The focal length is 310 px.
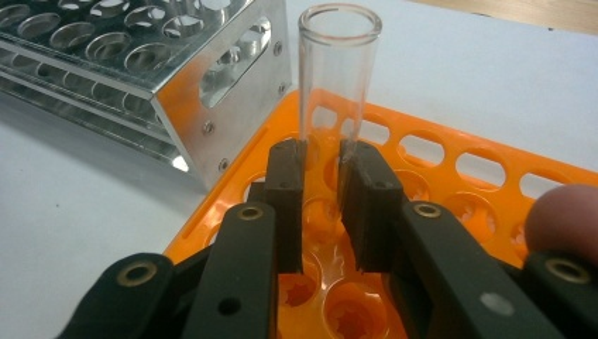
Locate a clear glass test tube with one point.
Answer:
[337,91]

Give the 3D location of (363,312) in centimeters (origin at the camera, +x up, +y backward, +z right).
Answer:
(-4.2, -9.0, 1.9)

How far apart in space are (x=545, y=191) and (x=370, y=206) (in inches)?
5.51

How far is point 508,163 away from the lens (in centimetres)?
11.4

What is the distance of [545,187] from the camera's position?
0.527 feet

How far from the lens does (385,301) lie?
3.15 inches

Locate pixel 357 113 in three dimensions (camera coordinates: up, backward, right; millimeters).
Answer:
(13, -73, 14)

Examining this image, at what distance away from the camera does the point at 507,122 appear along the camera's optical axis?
7.44 inches

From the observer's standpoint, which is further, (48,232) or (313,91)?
(48,232)

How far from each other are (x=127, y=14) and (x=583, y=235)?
183 mm

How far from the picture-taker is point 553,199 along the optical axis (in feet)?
0.227

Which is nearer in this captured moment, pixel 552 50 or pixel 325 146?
pixel 325 146

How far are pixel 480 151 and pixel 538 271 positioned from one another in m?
0.072

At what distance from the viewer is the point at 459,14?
0.849 feet

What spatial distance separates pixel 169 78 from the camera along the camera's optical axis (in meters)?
0.117

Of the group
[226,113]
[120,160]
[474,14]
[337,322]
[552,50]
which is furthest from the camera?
[474,14]

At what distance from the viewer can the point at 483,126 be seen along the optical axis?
0.618ft

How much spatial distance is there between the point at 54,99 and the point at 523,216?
0.853 ft

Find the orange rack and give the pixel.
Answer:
(494, 175)
